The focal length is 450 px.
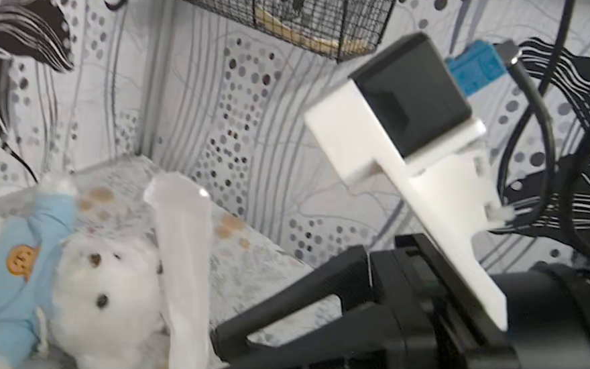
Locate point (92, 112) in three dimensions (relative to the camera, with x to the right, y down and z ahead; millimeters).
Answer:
(-349, -117, 728)

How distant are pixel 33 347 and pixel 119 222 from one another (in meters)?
0.26

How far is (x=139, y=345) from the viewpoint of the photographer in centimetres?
44.0

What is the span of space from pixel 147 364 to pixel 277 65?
1.529 ft

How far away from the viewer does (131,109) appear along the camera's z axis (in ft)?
2.66

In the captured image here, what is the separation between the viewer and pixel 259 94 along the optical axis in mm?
759

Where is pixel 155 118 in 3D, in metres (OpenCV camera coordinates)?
(-0.276, -0.121, 0.854)

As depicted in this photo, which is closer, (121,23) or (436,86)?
(436,86)

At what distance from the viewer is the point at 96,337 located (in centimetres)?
40.4

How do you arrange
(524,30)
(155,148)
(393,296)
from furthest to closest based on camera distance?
(155,148) → (524,30) → (393,296)

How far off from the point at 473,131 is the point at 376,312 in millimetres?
64

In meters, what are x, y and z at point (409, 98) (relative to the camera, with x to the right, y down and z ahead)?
(0.034, -0.026, 0.158)

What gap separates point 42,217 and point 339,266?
36.2cm

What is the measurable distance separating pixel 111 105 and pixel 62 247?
1.349ft

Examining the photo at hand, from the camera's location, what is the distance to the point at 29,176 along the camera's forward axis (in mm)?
655

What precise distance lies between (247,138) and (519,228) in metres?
0.40

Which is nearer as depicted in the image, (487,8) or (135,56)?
(487,8)

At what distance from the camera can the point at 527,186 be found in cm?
62.0

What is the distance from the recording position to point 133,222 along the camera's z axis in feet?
2.15

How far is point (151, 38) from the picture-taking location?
2.565 ft

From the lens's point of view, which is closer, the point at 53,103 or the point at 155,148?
the point at 53,103

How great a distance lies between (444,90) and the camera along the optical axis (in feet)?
0.52

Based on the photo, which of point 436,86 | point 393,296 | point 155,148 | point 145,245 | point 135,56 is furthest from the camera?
point 155,148
